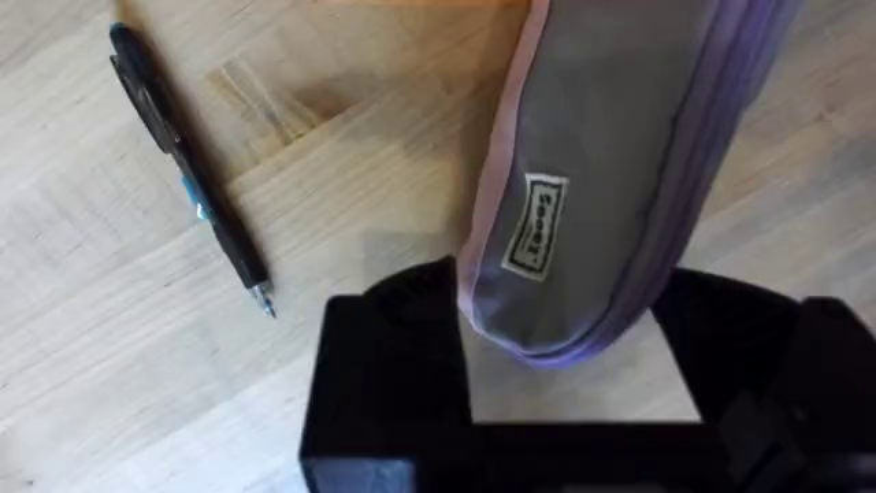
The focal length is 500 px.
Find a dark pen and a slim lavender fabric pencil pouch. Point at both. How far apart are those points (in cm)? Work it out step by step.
Dark pen: at (134, 66), depth ≈ 22.1 cm
Slim lavender fabric pencil pouch: at (637, 76), depth ≈ 18.7 cm
Offset in the image plane ≈ 21.0 cm
Depth offset = 22.1 - 18.7 = 3.4 cm
Distance = √(offset in the image plane² + depth offset²) = √(21.0² + 3.4²) = 21.3 cm
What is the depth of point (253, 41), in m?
0.230
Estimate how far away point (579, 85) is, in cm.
20.2
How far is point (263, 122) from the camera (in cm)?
23.7
